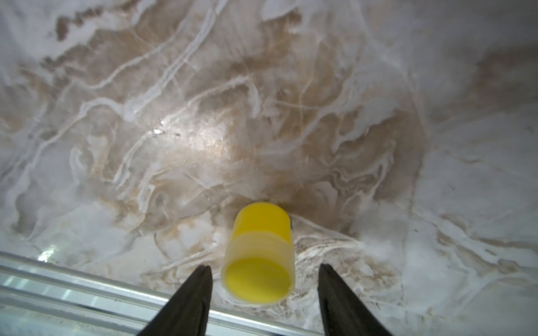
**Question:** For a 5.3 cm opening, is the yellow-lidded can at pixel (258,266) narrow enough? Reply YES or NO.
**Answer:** YES

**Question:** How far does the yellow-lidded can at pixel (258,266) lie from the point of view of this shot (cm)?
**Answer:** Approximately 8.1 cm

